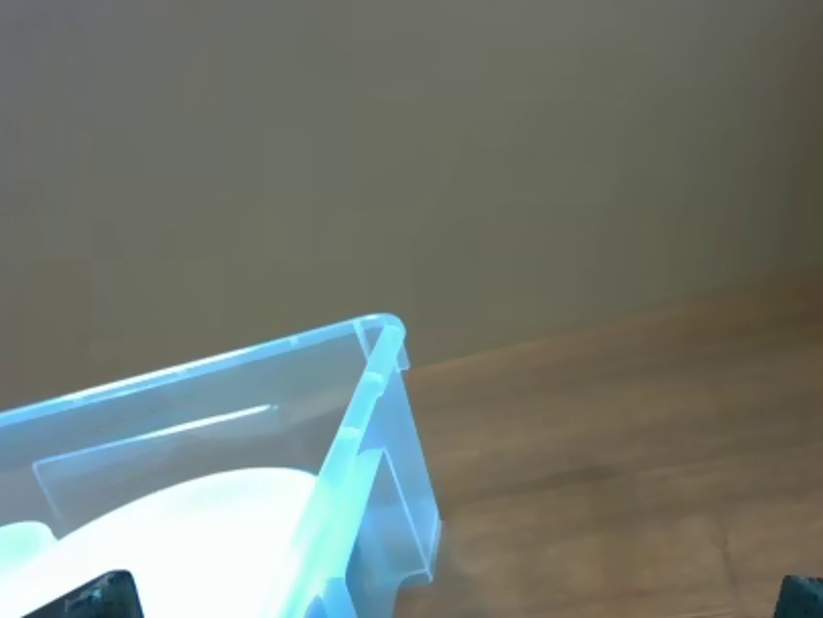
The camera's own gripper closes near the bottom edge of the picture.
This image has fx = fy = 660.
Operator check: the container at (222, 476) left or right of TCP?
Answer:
Going by the photo, left.
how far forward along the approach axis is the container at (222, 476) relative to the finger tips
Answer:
Something like 262 mm.
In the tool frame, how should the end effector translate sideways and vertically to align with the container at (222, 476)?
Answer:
Move 156 mm left and 157 mm down.
